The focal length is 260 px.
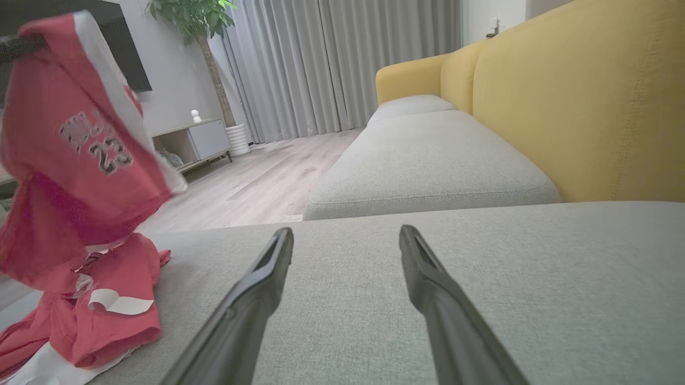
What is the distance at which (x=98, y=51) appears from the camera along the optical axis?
0.761 feet

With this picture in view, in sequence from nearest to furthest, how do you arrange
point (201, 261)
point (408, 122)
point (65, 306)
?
1. point (65, 306)
2. point (201, 261)
3. point (408, 122)

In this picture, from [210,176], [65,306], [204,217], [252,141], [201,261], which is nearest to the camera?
[65,306]

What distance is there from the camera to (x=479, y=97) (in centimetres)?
120.4

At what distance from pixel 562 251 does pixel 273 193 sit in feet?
5.420

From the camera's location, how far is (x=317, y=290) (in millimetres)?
270

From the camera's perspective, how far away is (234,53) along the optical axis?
3.390 metres

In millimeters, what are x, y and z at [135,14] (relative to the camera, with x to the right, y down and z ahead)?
(-1882, -1822, 2273)

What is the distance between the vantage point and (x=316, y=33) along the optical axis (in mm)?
3121

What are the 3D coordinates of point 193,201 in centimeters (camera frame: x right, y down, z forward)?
(-108.8, -9.2, 191.4)

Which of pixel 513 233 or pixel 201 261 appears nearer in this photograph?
pixel 513 233

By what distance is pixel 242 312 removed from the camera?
0.069m

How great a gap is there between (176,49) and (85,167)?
3307 mm

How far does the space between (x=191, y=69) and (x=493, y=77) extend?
10.273 feet

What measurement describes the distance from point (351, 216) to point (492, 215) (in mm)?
300

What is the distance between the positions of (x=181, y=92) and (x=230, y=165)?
0.922m

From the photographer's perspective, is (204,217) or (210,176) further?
(210,176)

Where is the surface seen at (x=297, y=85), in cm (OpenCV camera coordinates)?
(-59.2, -169.1, 342.9)

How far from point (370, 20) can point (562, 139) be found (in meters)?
3.167

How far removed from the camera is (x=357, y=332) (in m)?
0.216

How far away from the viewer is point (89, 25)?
22.4 cm

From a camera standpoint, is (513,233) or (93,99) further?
(513,233)

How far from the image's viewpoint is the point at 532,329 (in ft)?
0.633
